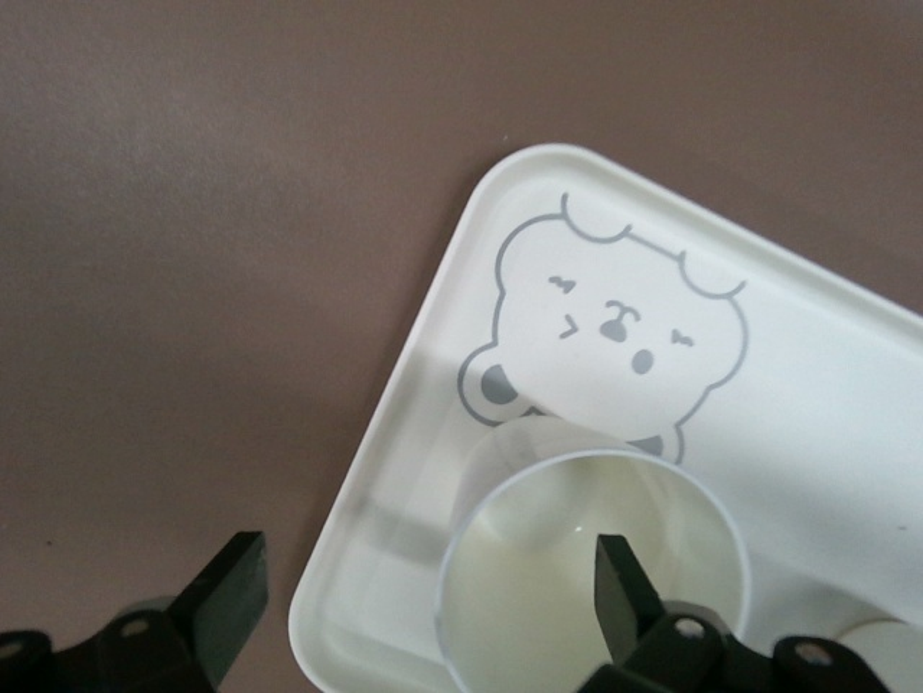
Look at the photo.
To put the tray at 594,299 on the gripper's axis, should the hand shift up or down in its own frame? You'd move up.
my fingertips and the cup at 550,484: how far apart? 7 centimeters from the fingertips.
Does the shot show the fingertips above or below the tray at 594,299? The fingertips appear below the tray at 594,299 in the shot.
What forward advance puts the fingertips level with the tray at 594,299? 5 centimeters forward.
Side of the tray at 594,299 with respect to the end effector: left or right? Hmm, right.
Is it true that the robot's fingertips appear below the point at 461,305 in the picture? Yes.
